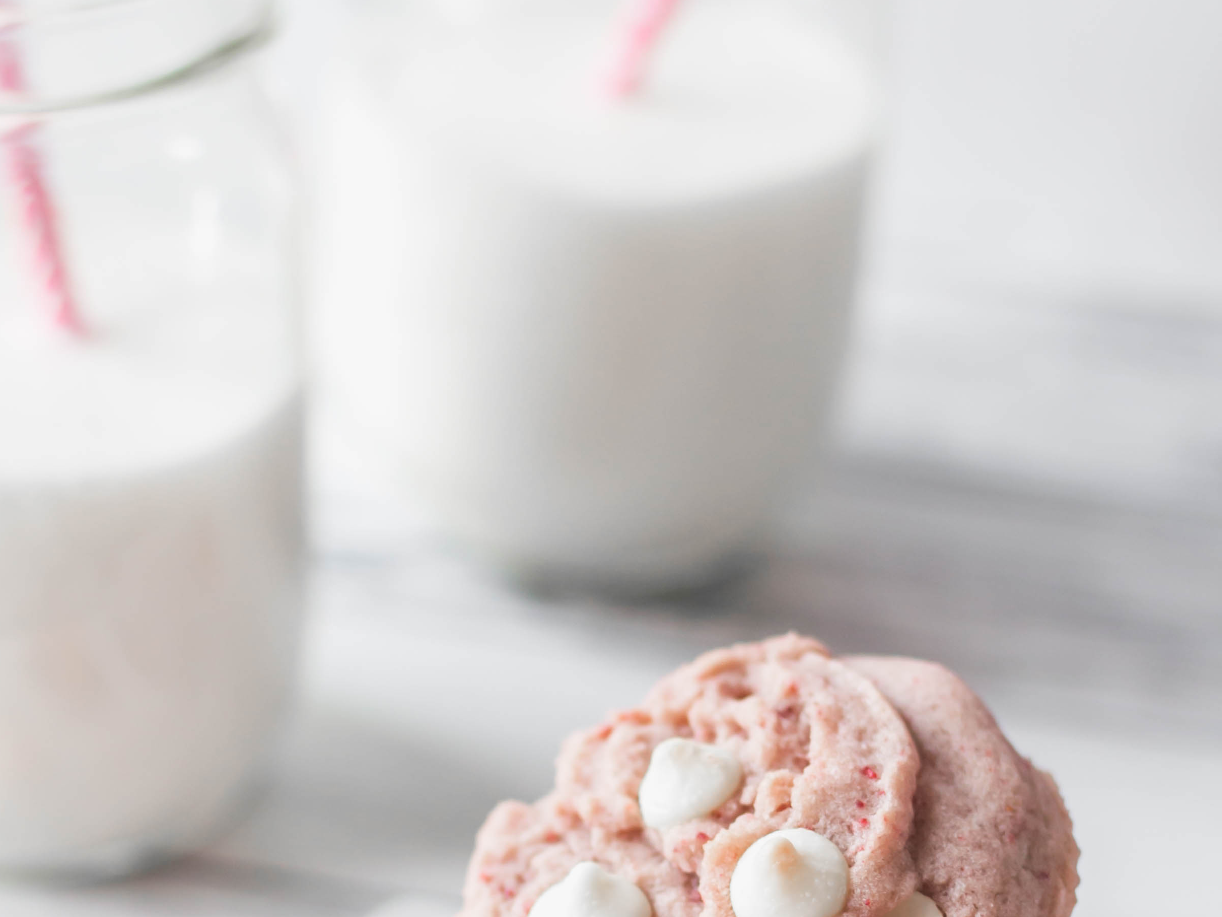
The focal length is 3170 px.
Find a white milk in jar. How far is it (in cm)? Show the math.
Position in the image: (594, 283)
Endpoints: (376, 449), (864, 74)
Span in pixels = sqrt((864 - 376)^2 + (449 - 74)^2) = 615 px
True span: about 8.8 cm
Depth = focal length * true span / span in pixels = 3170 * 8.8 / 615 = 45.4 cm
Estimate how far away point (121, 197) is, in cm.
41.0
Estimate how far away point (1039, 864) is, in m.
0.31
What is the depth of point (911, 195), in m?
0.61
